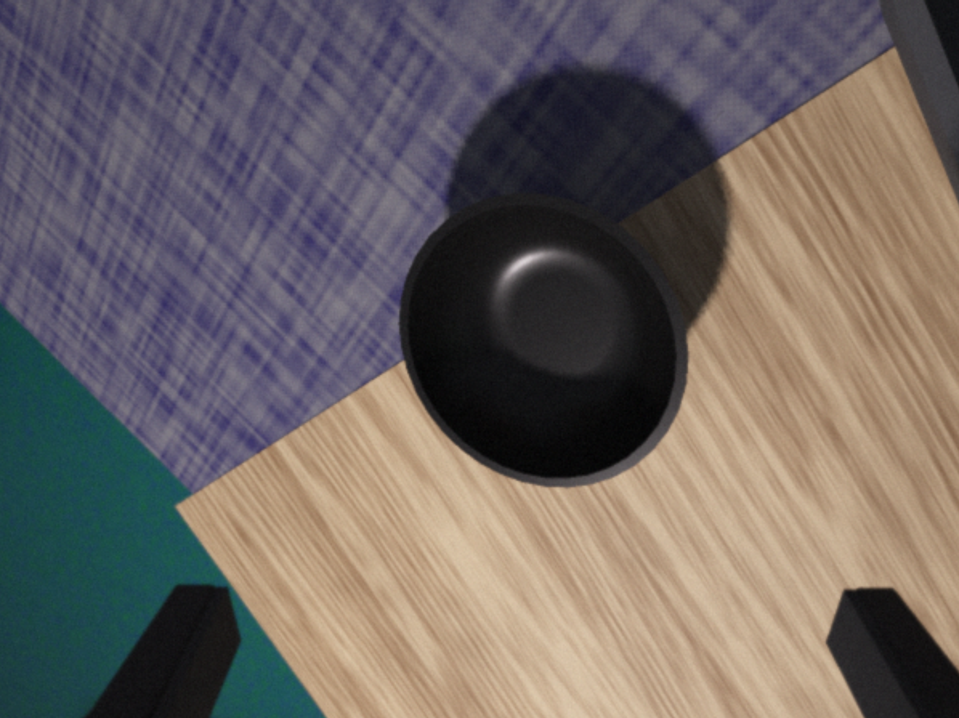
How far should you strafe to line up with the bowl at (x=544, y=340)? Right by 0.8 cm.
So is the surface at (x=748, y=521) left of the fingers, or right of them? Right.
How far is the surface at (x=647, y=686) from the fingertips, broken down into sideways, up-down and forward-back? Right by 4.7 cm, down by 13.3 cm, forward by 8.7 cm.
